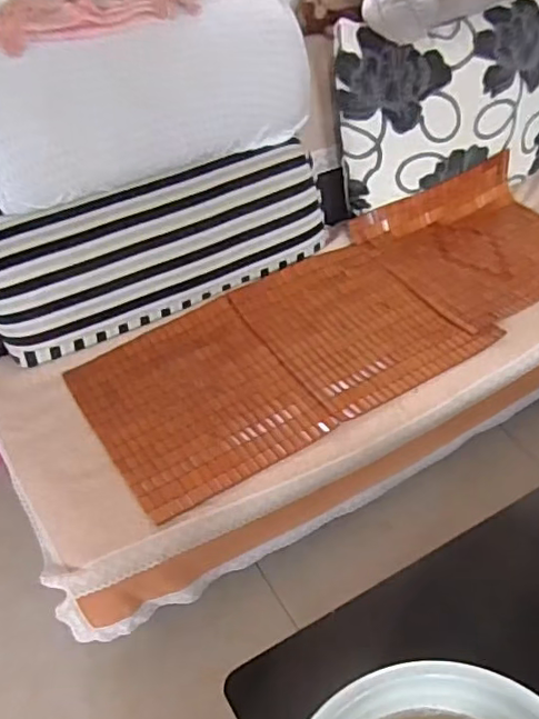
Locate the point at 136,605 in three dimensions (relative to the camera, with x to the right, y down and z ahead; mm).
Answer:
(-258, 479, 1163)

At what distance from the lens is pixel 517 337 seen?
4.709 ft

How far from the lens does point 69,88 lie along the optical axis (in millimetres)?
1327

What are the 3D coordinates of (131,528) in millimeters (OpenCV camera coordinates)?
(-254, 319, 1140)

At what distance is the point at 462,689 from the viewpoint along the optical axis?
0.691m

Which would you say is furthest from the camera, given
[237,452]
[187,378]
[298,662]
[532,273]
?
[532,273]

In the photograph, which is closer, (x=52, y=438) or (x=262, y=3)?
(x=52, y=438)

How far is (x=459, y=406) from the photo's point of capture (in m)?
1.377

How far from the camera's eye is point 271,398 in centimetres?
135.6

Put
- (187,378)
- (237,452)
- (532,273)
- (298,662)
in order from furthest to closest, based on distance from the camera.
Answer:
(532,273)
(187,378)
(237,452)
(298,662)

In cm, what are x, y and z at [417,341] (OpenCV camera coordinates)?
(34.0, -2.8, 145.4)

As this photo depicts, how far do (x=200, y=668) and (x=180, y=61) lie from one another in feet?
4.080

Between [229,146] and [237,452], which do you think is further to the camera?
[229,146]

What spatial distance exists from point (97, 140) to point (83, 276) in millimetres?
267

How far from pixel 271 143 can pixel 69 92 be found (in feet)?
1.486

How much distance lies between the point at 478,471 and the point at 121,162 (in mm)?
1094

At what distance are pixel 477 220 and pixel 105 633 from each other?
1.370 m

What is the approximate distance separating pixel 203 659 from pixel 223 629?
0.244 feet

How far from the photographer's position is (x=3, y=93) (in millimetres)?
1284

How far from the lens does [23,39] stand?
1.283 metres

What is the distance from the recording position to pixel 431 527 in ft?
4.930

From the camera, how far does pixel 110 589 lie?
112.2cm

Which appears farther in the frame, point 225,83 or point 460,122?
point 460,122
